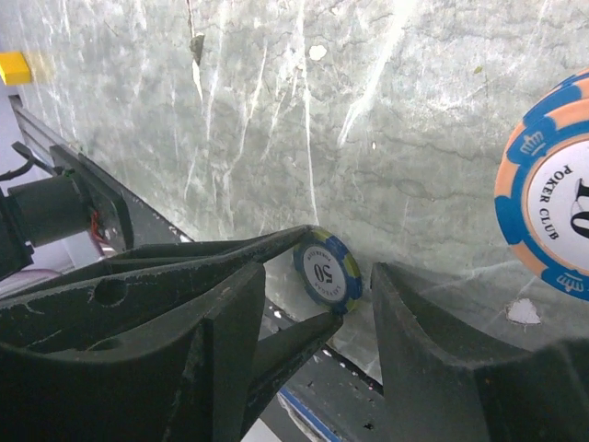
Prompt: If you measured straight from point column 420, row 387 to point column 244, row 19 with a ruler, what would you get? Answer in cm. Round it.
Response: Taking depth into account, point column 420, row 387 and point column 244, row 19 are 15 cm apart.

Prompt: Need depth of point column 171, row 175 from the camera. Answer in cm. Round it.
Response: The picture puts point column 171, row 175 at a depth of 27 cm.

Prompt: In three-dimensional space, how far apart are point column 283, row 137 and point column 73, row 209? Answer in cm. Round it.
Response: The straight-line distance between point column 283, row 137 and point column 73, row 209 is 33 cm.

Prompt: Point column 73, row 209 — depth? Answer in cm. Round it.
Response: The camera is separated from point column 73, row 209 by 41 cm.

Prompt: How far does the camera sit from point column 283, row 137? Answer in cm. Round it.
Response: Relative to the camera, point column 283, row 137 sits at a depth of 17 cm.

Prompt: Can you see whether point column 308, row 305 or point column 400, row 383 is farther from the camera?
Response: As for point column 308, row 305 and point column 400, row 383, the farther away is point column 308, row 305.

